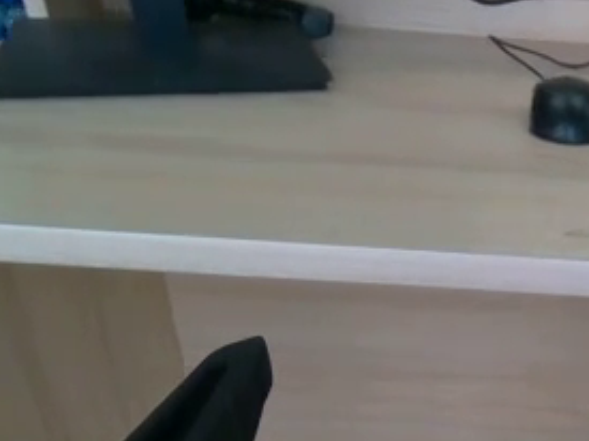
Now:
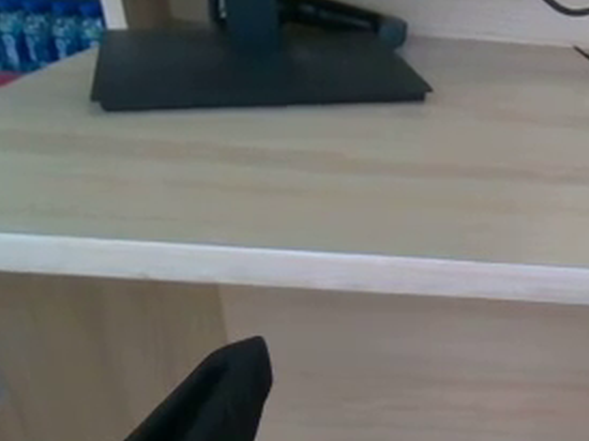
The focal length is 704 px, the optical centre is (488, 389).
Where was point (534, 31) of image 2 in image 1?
[452, 20]
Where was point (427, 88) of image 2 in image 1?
[327, 77]
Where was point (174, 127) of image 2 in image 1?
[60, 114]
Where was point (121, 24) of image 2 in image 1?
[41, 13]
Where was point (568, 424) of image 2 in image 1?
[517, 416]
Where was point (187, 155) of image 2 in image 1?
[62, 141]
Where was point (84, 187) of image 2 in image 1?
out of view
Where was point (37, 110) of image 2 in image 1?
out of view
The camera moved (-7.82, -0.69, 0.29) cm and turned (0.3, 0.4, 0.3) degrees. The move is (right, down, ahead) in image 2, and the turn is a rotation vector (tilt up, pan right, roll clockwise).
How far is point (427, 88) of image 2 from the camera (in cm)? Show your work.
Same point in image 1: (327, 77)
Lens distortion: small
With the camera's turn undone = (327, 77) rotated by (-0.3, -0.4, -0.3) degrees = (321, 82)
Disparity in x = 321 - 427 = -106 px
Pixels from centre = 321 - 488 = -167 px
Depth = (focal length × move right - pixels from centre × move ahead) / disparity = (704 × (-7.82) - (-167) × 0.29) / (-106) = (-5505.28 - (-48.43)) / (-106) = -5456.85 / (-106) = 51.5 cm
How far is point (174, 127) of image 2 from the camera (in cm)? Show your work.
Same point in image 1: (60, 114)
Lens distortion: small
With the camera's turn undone = (60, 114) rotated by (-0.3, -0.4, -0.3) degrees = (53, 119)
Disparity in x = 53 - 174 = -121 px
Pixels from centre = 53 - 488 = -435 px
Depth = (focal length × move right - pixels from centre × move ahead) / disparity = (704 × (-7.82) - (-435) × 0.29) / (-121) = (-5505.28 - (-126.15)) / (-121) = -5379.13 / (-121) = 44.5 cm
